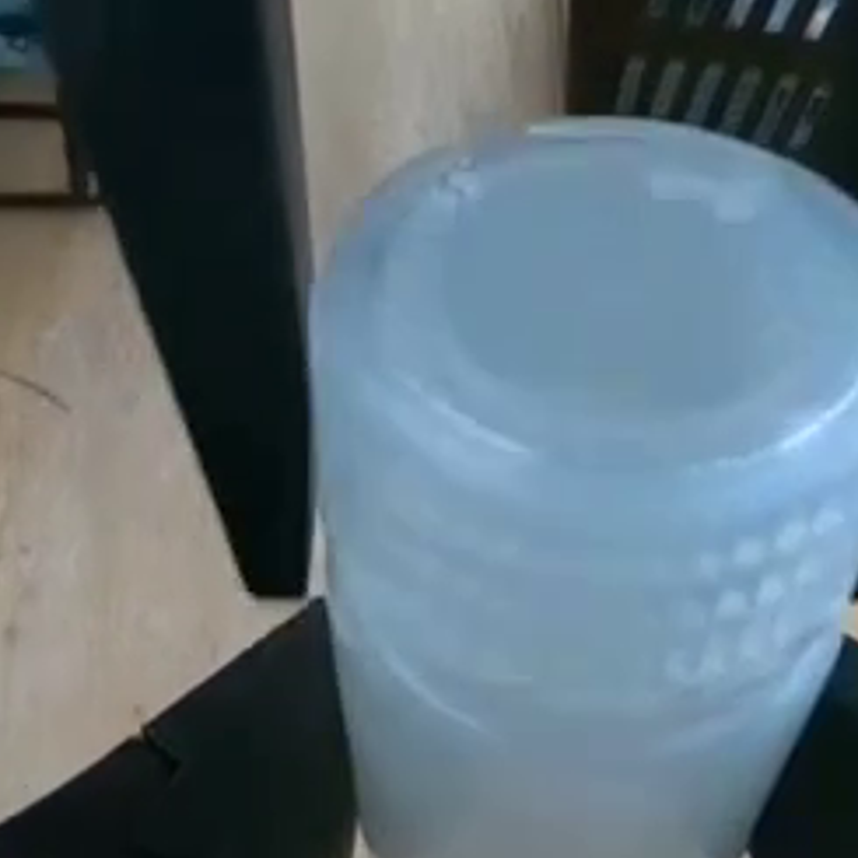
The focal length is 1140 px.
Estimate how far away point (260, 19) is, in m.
0.061
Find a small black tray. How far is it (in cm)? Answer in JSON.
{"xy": [702, 19], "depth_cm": 19.4}
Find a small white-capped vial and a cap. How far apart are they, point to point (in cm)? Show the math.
Small white-capped vial: pixel (614, 513), depth ≈ 5.5 cm
Cap: pixel (604, 579), depth ≈ 5.7 cm
Offset across the image ≈ 0.3 cm
Depth offset = 5.7 − 5.5 = 0.2 cm
Total distance = √(offset across the image² + depth offset²) = √(0.3² + 0.2²) = 0.4 cm
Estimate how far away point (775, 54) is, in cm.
19.8
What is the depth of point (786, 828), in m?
0.088
